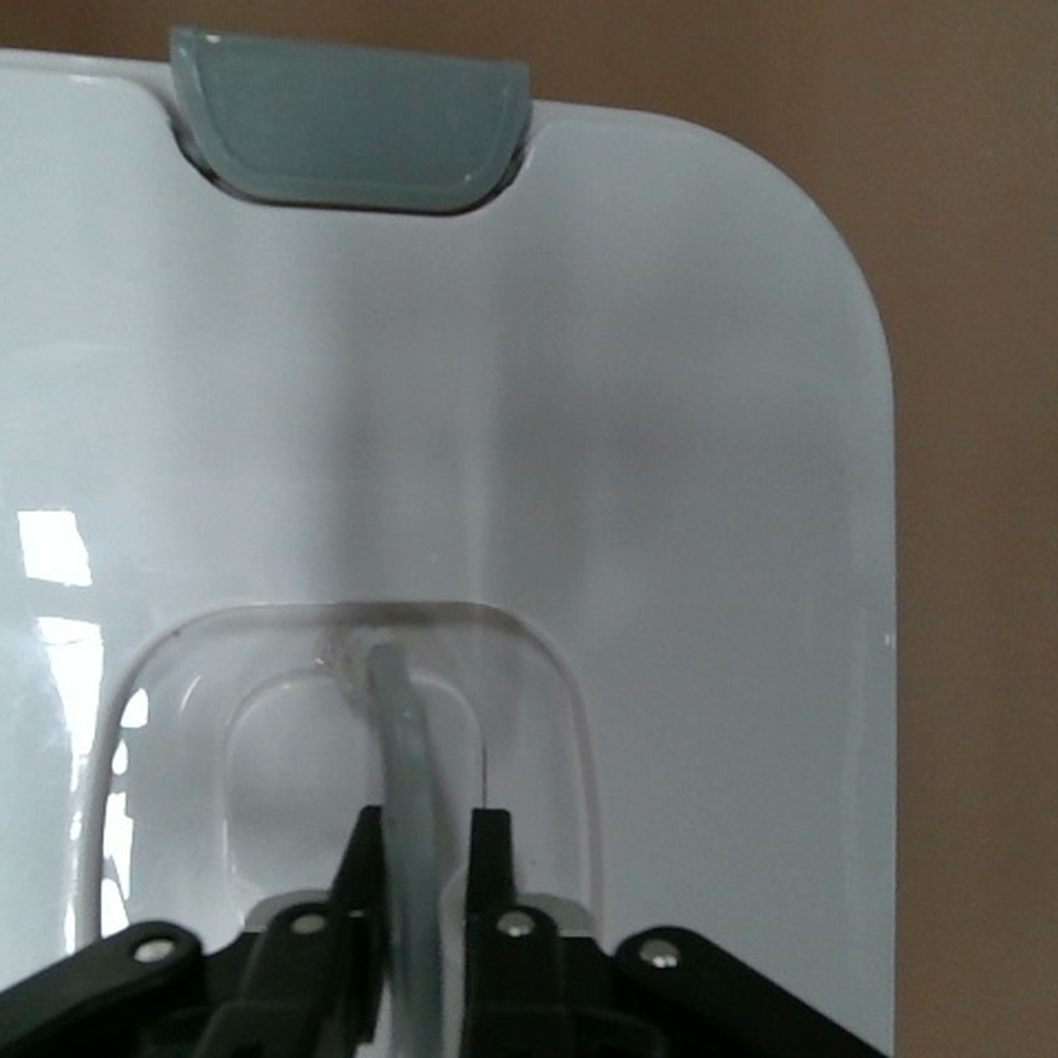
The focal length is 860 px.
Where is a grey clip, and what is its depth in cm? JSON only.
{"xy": [298, 122], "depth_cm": 16.3}
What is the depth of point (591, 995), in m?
0.110
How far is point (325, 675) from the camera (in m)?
0.171
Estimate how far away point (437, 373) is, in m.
0.170
